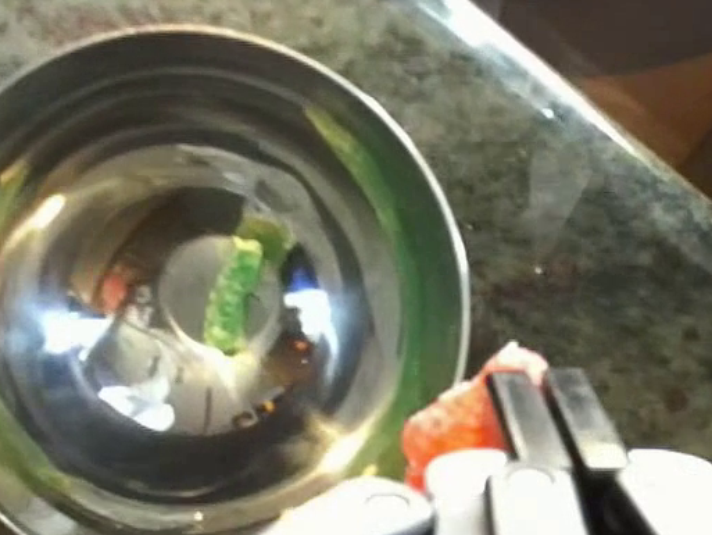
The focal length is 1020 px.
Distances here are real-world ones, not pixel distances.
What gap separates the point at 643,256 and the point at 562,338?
0.100ft

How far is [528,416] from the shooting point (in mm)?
147

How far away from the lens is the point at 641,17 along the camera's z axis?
3.663 ft

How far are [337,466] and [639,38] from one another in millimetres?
980

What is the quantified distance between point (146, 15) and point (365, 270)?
0.302ft

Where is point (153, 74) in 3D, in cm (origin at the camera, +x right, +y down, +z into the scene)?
(-4.4, -4.1, 22.3)

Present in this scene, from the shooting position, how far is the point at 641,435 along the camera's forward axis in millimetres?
279

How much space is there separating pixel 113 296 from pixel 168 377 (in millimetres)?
23

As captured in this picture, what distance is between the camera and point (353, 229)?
0.24 metres

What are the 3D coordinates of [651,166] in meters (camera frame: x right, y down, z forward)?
(0.080, -0.027, 0.278)

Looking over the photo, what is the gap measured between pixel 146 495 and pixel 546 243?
0.12 metres

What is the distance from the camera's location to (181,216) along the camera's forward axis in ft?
0.80

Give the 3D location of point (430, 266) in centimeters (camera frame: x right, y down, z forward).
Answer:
(1.7, 0.0, 23.6)

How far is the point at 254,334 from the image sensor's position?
0.24 metres

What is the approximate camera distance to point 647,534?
116 mm

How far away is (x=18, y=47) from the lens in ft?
0.89

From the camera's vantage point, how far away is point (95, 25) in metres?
0.27

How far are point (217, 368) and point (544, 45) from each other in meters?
0.94
